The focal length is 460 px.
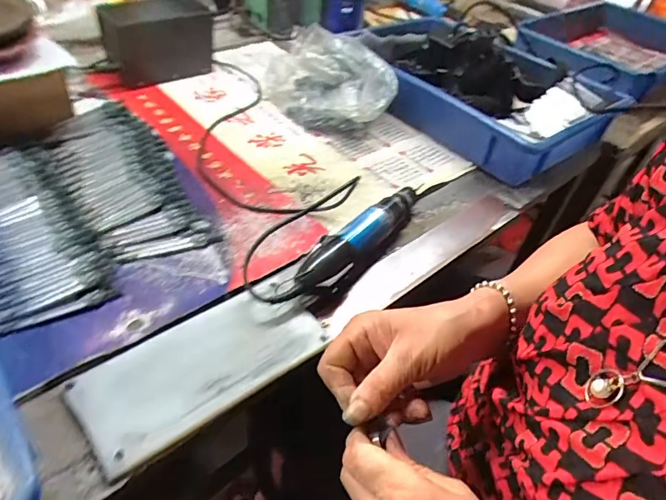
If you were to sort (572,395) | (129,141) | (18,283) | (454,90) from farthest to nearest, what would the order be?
(454,90) → (129,141) → (18,283) → (572,395)

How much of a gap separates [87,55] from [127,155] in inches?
14.37

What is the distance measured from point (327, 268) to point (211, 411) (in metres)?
0.167

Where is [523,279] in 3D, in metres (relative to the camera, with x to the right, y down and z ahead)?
(0.162, 0.025, 0.388)

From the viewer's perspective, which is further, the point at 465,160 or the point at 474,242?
the point at 465,160

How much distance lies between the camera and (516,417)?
0.943 ft

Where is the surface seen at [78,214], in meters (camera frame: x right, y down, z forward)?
(-0.271, -0.038, 0.486)

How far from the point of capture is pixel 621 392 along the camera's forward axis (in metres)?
0.235

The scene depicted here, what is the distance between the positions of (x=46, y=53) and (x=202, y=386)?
49.0 cm

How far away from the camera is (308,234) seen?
51.4 cm

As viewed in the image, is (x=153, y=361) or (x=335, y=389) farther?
(x=153, y=361)

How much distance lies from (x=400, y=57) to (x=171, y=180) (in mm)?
513

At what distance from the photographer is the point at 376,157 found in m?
0.657

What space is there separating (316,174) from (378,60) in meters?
0.217

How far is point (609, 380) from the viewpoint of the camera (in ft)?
0.797

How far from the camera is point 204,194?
1.804 ft

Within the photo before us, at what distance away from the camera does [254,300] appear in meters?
0.420

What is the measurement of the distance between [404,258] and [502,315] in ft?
0.541

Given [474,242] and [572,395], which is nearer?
[572,395]

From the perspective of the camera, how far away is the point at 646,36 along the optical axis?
1209mm

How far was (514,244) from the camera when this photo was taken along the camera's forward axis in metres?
0.841

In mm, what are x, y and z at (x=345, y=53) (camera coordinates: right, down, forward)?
(20, -310, 722)

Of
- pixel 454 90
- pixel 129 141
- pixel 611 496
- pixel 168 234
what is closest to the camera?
pixel 611 496
